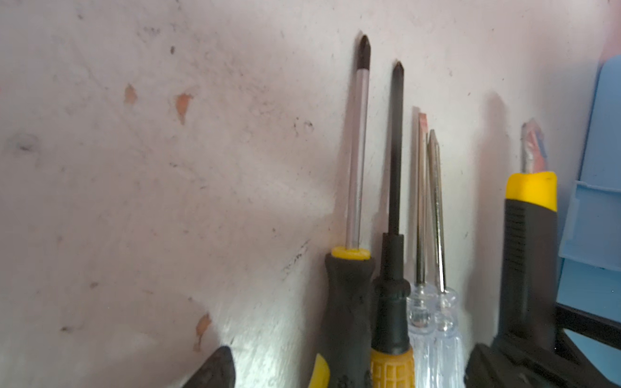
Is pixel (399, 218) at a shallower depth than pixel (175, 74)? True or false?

False

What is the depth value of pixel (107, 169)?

Approximately 0.090 m

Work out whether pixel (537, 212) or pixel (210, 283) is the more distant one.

Pixel (537, 212)

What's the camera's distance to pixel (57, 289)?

Approximately 0.088 m

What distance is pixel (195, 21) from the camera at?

Approximately 0.095 m

